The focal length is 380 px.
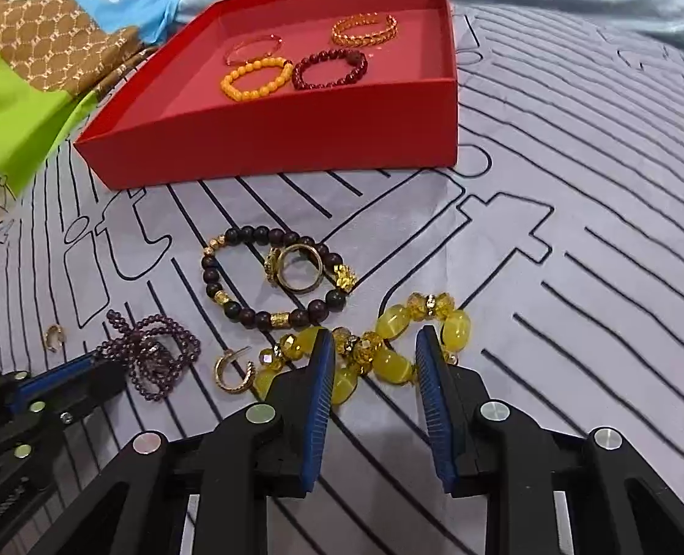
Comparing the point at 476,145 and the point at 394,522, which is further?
the point at 476,145

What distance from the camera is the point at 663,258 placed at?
0.12 meters

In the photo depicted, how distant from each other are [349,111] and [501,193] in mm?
80

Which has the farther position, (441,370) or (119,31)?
(119,31)

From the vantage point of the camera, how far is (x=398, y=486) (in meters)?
0.11

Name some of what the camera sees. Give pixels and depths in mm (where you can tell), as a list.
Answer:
- red tray [311,143]: 176 mm
- yellow bead bracelet [393,368]

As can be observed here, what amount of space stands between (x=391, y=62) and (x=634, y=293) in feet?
0.73

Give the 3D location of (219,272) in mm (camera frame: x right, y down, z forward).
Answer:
(-58, -2, 175)

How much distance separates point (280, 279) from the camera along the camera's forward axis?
6.43 inches

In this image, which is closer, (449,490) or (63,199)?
(449,490)

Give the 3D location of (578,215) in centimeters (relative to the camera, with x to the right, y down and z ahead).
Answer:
(10.7, -2.7, 14.6)

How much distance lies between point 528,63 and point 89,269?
0.33 metres

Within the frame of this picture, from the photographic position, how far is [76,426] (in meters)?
0.15

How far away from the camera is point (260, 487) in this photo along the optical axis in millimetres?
67

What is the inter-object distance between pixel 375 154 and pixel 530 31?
8.47 inches

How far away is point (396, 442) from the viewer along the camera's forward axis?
0.12 meters

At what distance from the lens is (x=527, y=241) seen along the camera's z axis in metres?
0.15

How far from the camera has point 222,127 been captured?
0.17 metres
